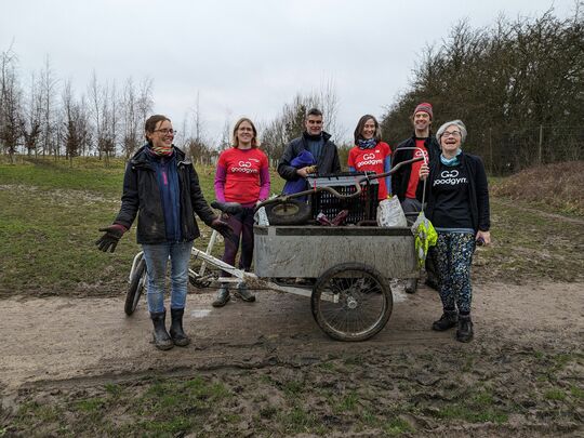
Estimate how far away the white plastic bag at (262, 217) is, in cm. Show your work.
Edge pixels: (262, 206), (262, 226)
True size ≈ 17.9 cm
Apparent size = 226 − 206 = 20 px
Focal length ≈ 410 px
Distance = focal length × true size ÷ apparent size = 410 × 17.9 ÷ 20 = 366.9 cm
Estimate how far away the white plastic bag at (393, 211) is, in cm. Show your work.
Edge pixels: (395, 195), (395, 227)
True size ≈ 29.2 cm
Apparent size = 227 − 195 = 32 px
Distance = focal length × true size ÷ apparent size = 410 × 29.2 ÷ 32 = 374.1 cm
